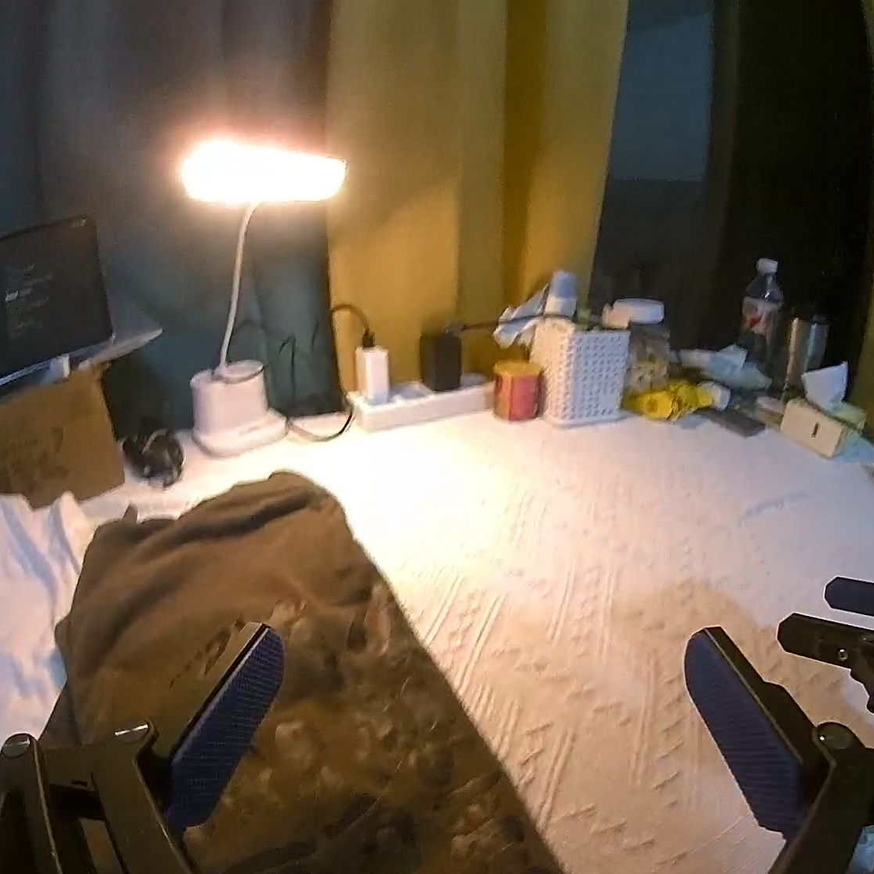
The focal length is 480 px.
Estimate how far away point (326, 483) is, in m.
0.434
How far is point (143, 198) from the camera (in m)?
0.331
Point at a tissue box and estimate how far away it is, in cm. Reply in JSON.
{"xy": [822, 426], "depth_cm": 50.9}
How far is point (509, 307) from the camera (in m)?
0.600
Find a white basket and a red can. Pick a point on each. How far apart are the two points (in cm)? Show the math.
White basket: pixel (586, 371), depth ≈ 53.7 cm
Red can: pixel (516, 390), depth ≈ 55.6 cm
Offset in the image plane ≈ 8.3 cm
Depth offset = 55.6 - 53.7 = 1.9 cm
Distance = √(offset in the image plane² + depth offset²) = √(8.3² + 1.9²) = 8.5 cm
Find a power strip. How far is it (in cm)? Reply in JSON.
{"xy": [418, 402], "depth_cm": 55.1}
